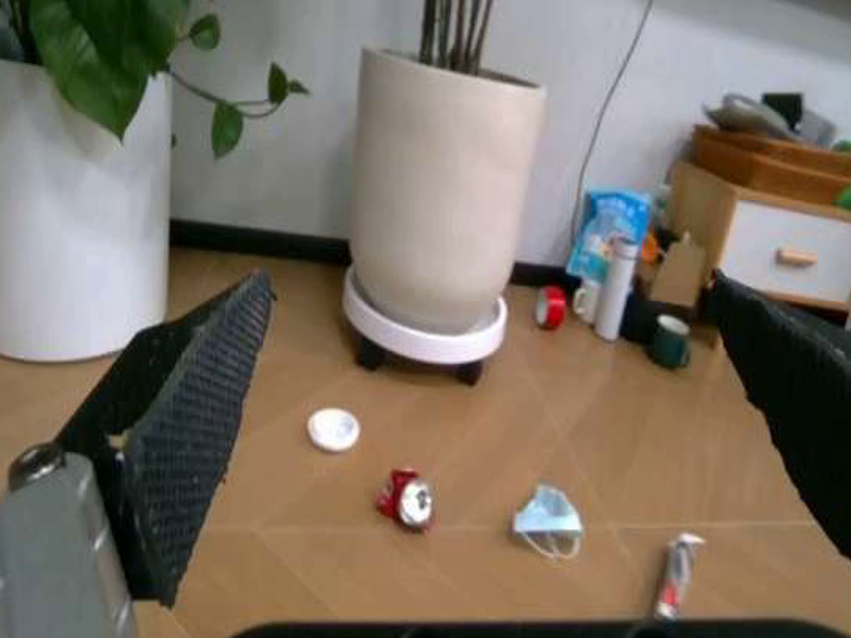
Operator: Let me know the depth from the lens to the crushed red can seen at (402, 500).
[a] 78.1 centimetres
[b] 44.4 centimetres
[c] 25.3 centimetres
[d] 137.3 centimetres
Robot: a
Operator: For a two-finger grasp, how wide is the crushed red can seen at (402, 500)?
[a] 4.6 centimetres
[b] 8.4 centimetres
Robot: b
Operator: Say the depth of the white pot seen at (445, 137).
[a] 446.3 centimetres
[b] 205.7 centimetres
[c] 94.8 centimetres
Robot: c
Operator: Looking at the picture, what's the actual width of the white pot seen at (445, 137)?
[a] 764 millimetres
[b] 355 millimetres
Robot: b
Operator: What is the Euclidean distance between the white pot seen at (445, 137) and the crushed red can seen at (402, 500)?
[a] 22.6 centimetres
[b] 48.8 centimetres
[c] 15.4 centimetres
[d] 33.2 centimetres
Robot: b
